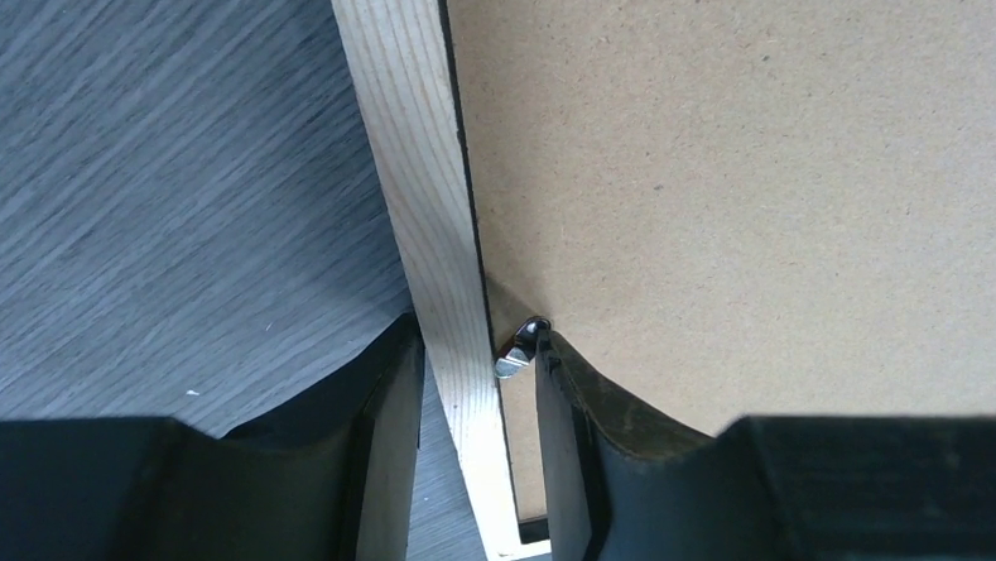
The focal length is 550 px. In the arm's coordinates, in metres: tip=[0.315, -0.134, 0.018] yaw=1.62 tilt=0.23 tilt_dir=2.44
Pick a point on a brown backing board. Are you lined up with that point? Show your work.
Brown backing board: at (745, 125)
Where the gripper would land: (479, 335)
Offset right in the picture: about 0.057 m
Offset up in the picture: about 0.059 m
Picture right, in the arm's axes = (cos(yaw), sin(yaw)) = (cos(1.62), sin(1.62)) = (-0.049, 0.999)
Picture up, in the arm's axes = (-sin(yaw), cos(yaw)) = (-0.999, -0.049)
Move = offset right * picture right + offset up * picture up = 0.057 * (-0.049, 0.999) + 0.059 * (-0.999, -0.049) = (-0.062, 0.054) m
Goal = tip + move = (0.315, -0.134) + (-0.062, 0.054) = (0.253, -0.080) m
Distance to move = sqrt((-0.062)^2 + 0.054^2) = 0.082 m
Lined up (within 0.02 m)? 0.082 >= 0.02, so no
